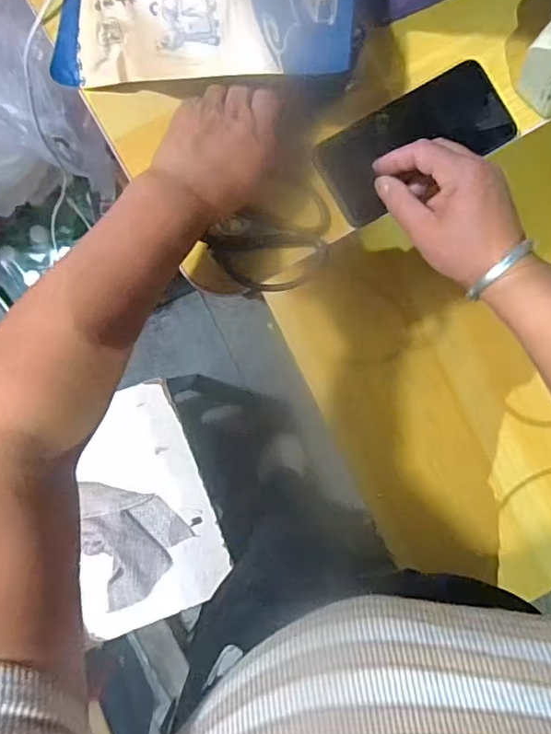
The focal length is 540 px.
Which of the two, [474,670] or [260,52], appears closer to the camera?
[474,670]

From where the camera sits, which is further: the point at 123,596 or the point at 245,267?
the point at 123,596

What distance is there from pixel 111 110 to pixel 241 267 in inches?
6.47

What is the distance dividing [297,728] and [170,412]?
0.629 meters

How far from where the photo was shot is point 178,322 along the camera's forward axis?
47.82 inches

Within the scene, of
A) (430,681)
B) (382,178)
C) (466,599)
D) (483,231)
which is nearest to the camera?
(430,681)

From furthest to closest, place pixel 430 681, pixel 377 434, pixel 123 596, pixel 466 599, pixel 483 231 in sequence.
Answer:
pixel 123 596
pixel 377 434
pixel 466 599
pixel 483 231
pixel 430 681

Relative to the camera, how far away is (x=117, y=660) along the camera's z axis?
3.497 feet

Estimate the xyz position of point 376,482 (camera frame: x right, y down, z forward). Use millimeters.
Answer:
(133, 149, 722)

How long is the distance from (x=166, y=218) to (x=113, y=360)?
94 mm

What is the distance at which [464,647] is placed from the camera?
0.737ft

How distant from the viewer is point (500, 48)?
0.446m

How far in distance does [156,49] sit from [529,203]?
0.578 meters

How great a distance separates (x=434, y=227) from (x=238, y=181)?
5.44 inches

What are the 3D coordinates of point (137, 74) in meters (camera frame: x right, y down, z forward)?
(-0.107, -0.229, 0.416)

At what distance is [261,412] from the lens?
1.239 m

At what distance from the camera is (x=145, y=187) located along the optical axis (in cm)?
34.2

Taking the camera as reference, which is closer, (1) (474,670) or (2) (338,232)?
(1) (474,670)

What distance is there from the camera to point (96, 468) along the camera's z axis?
779 millimetres

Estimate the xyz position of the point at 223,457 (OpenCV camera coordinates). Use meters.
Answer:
(-0.112, 0.194, 1.209)

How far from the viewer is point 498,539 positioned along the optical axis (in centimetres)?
72.9

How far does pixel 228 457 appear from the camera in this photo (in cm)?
121.4

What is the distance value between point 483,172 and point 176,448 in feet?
1.942
